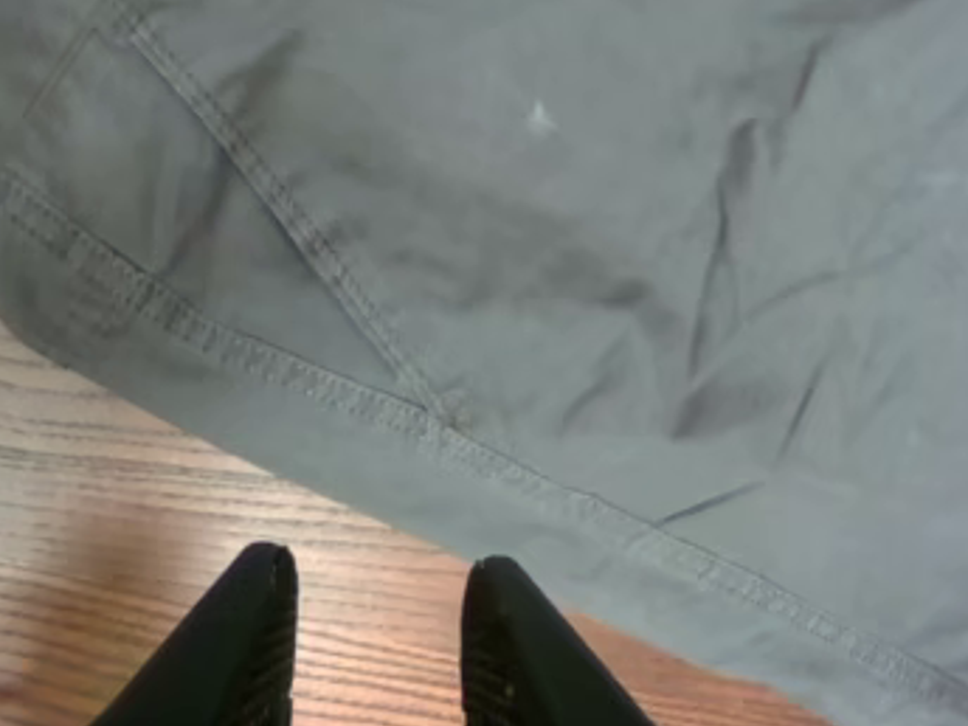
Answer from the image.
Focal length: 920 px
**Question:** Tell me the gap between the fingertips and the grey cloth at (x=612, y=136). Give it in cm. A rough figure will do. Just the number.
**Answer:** 19

